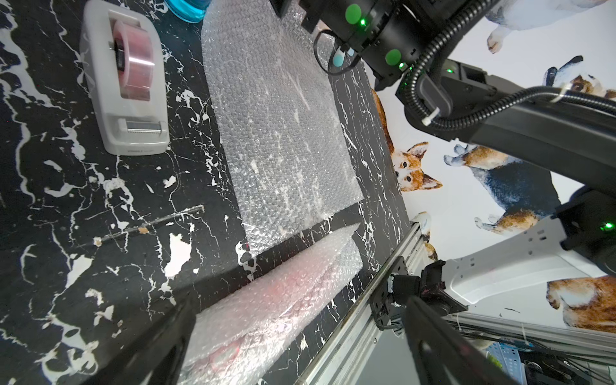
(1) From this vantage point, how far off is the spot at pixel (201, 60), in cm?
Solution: about 28.9 centimetres
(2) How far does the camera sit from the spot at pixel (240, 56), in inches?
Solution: about 13.2 inches
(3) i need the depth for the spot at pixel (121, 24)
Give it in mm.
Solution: about 183 millimetres
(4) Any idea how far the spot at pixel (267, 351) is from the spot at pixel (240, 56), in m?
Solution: about 0.370 metres
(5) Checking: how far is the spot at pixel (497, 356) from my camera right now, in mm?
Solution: about 727 millimetres
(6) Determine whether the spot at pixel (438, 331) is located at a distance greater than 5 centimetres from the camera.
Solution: yes
